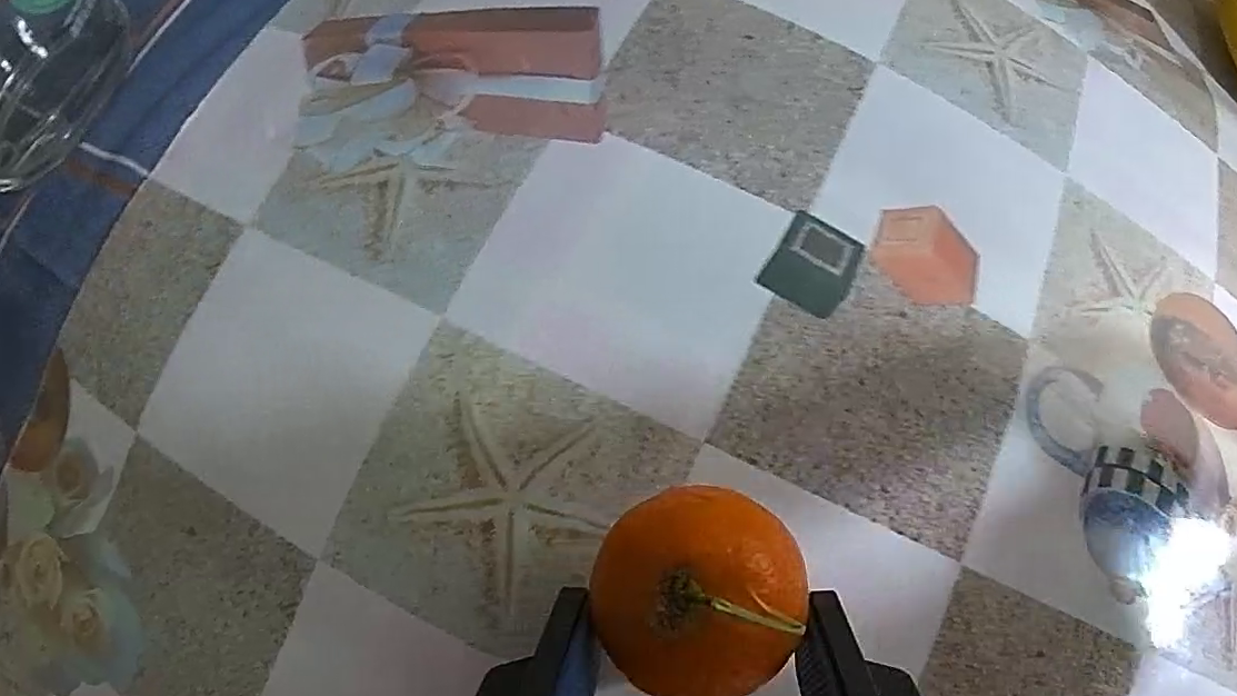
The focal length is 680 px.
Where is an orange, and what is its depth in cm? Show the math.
Pixel: (699, 579)
Edge pixels: (590, 594), (806, 594)
Apparent size = 806 − 590 = 216 px
True size ≈ 3.3 cm
Distance from the camera = focal length × true size ÷ apparent size = 680 × 3.3 ÷ 216 = 10.4 cm
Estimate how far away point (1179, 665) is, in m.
0.148
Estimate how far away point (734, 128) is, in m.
0.164
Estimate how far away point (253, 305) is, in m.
0.143
